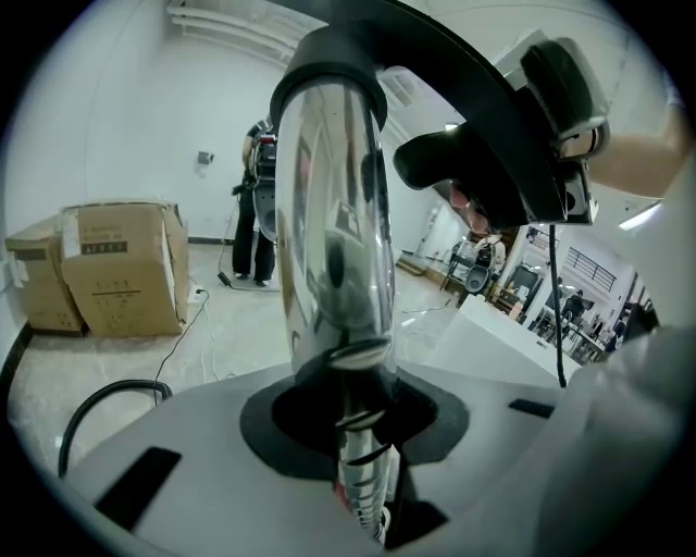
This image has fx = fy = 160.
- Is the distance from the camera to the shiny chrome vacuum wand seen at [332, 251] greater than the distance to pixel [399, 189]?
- no
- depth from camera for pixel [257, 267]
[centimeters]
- ~134.2 cm
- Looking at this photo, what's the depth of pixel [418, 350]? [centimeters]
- ~123.2 cm
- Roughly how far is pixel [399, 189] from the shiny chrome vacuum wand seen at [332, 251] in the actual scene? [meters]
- ~4.003 m
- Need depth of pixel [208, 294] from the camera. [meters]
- ~0.969 m
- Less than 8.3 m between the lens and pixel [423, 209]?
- yes
